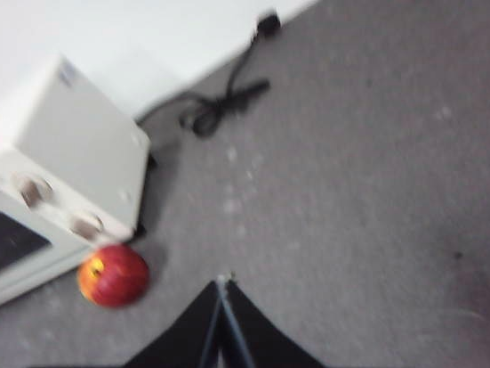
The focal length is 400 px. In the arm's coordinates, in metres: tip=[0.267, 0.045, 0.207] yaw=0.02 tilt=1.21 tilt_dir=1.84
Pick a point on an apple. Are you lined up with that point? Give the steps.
Apple: pixel (114, 275)
Where the gripper would land if it went straight down: below the picture
Gap right in the picture ≈ -0.230 m
Gap up in the picture ≈ 0.178 m
Picture right, in the arm's axes = (cos(yaw), sin(yaw)) = (cos(0.02), sin(0.02)) = (1.000, 0.020)
Picture up, in the arm's axes = (-sin(yaw), cos(yaw)) = (-0.020, 1.000)
Move = gap right * picture right + gap up * picture up = -0.230 * (1.000, 0.020) + 0.178 * (-0.020, 1.000) = (-0.234, 0.173) m
Target = tip + move = (0.267, 0.045) + (-0.234, 0.173) = (0.033, 0.218) m
Distance to move = sqrt((-0.234)^2 + 0.173^2) = 0.291 m
Lined up (within 0.02 m)? 0.291 >= 0.02, so no
